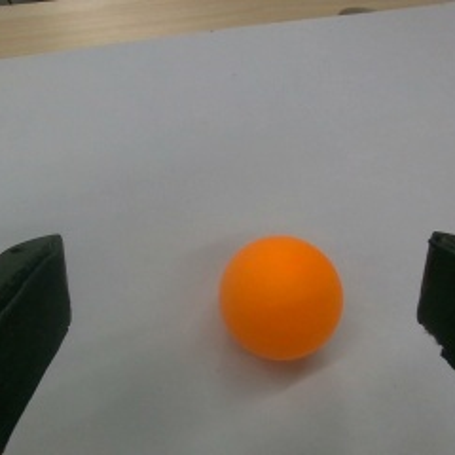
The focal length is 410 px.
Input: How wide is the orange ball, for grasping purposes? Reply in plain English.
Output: Just about 0.037 m.
